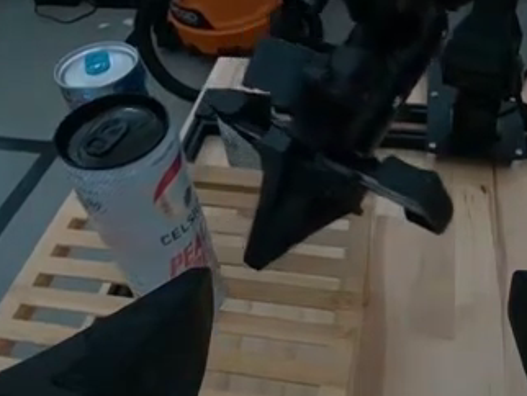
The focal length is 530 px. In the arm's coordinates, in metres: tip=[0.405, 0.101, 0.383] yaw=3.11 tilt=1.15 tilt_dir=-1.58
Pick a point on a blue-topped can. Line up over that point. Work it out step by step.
Blue-topped can: pixel (99, 69)
Where the gripper would land: below the image
Gap right in the image ≈ -0.154 m
Gap up in the image ≈ 0.226 m
Image right, in the arm's axes = (cos(yaw), sin(yaw)) = (cos(3.11), sin(3.11)) = (-1.000, 0.032)
Image up, in the arm's axes = (-sin(yaw), cos(yaw)) = (-0.032, -1.000)
Move = gap right * image right + gap up * image up = -0.154 * (-1.000, 0.032) + 0.226 * (-0.032, -1.000) = (0.147, -0.231) m
Goal = tip + move = (0.405, 0.101) + (0.147, -0.231) = (0.552, -0.130) m
Length of the move = sqrt(0.147^2 + (-0.231)^2) = 0.274 m
Lined up before moving (within 0.02 m)? 0.274 >= 0.02, so no
